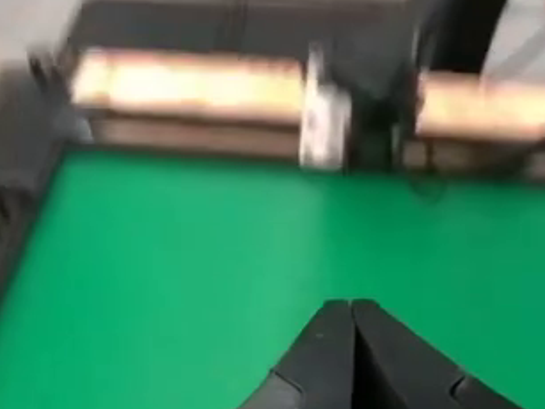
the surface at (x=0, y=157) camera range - 73cm
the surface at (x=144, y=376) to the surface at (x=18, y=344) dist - 13cm
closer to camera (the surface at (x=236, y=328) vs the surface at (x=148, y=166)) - the surface at (x=236, y=328)
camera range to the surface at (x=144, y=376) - 54cm
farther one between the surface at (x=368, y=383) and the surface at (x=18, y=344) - the surface at (x=18, y=344)
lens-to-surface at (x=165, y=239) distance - 64cm
